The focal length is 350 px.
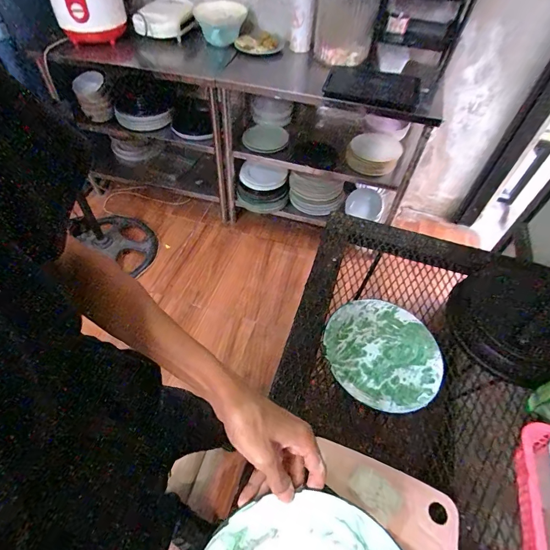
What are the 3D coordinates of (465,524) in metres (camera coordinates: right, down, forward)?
(0.269, 0.354, 0.500)

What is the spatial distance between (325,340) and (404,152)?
1.146 m

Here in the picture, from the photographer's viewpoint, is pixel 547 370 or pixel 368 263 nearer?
pixel 547 370

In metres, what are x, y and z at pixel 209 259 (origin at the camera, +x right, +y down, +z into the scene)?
(-0.337, -0.081, 1.767)

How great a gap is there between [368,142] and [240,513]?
1.514 metres

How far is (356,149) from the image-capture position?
5.100ft

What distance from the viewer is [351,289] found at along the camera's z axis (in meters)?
0.740

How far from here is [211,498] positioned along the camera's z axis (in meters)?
1.127

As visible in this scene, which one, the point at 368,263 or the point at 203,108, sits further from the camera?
the point at 203,108

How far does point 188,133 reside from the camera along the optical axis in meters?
1.591

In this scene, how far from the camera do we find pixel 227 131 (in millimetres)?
1474

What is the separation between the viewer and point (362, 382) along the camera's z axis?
0.617 meters

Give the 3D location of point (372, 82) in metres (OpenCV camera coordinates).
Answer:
(0.367, -0.726, 1.311)

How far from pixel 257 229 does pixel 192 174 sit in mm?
436

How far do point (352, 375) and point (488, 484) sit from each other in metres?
0.248

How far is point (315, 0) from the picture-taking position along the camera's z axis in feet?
3.942

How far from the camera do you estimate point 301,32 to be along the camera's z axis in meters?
1.343

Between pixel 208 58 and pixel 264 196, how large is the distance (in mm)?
617

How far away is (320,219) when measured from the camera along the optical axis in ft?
5.630

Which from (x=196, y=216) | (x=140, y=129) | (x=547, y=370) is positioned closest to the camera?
(x=547, y=370)

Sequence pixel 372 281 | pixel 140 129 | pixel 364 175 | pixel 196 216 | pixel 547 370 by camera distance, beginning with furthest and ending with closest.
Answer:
pixel 196 216, pixel 140 129, pixel 364 175, pixel 372 281, pixel 547 370

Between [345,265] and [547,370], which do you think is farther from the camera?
[345,265]

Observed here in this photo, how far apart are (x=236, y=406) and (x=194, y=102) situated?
1.481 m
